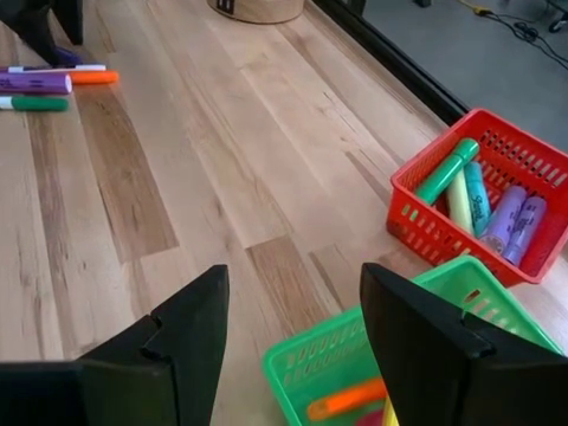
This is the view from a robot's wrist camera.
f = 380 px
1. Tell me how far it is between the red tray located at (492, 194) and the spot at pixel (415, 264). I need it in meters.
Approximately 0.119 meters.
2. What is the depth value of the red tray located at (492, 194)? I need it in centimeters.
Somewhere near 36.4 centimeters.
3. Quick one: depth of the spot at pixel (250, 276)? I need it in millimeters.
276 millimeters from the camera.
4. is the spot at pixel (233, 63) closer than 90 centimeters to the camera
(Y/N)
Y.
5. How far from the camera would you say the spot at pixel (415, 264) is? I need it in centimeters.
Around 30.8 centimeters.
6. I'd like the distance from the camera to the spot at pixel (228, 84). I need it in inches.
The depth is 16.4 inches.
